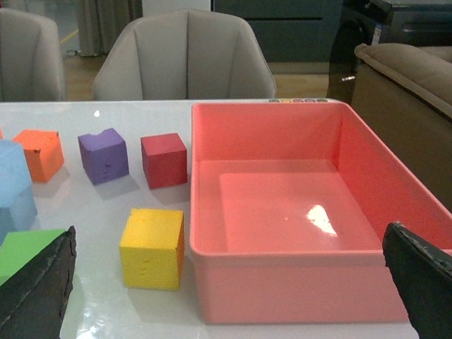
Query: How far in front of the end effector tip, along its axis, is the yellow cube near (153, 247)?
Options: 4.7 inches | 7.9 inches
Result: 7.9 inches
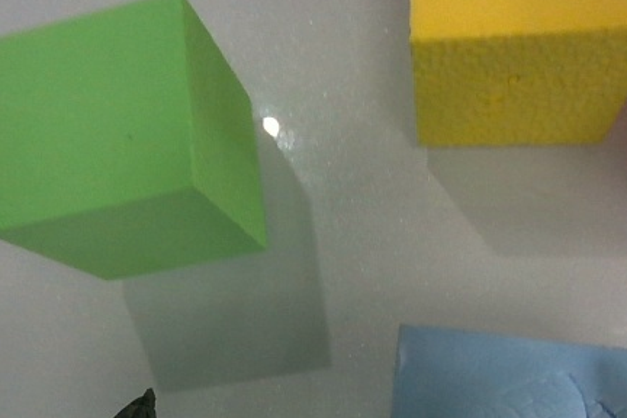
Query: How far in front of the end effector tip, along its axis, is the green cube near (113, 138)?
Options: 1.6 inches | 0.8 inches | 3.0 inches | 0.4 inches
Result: 3.0 inches
